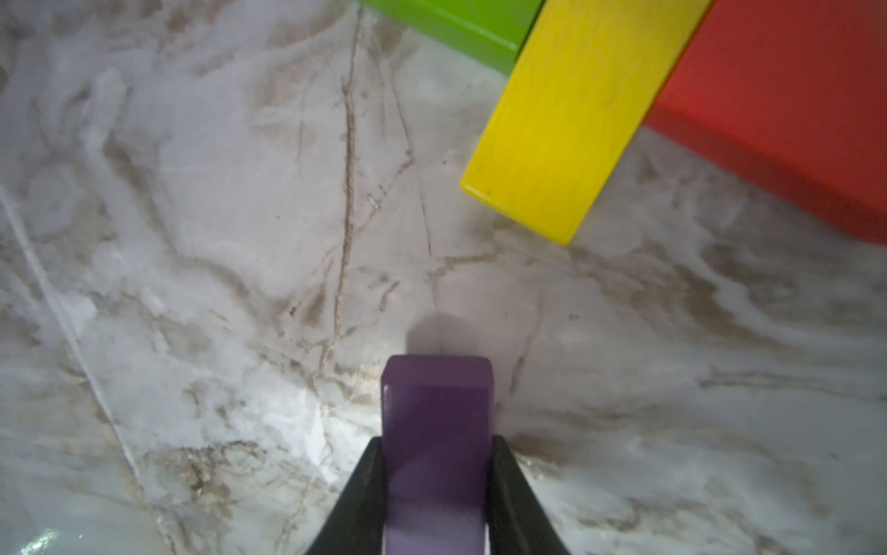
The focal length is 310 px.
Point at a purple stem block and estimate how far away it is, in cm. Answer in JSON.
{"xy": [435, 390], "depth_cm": 8.0}
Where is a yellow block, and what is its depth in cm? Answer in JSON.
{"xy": [602, 49], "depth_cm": 6.3}
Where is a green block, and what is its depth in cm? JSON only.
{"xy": [485, 27], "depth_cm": 6.7}
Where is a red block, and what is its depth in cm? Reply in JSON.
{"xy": [771, 99], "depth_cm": 5.9}
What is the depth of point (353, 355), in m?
0.103
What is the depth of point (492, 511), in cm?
8.3
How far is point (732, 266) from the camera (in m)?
0.078
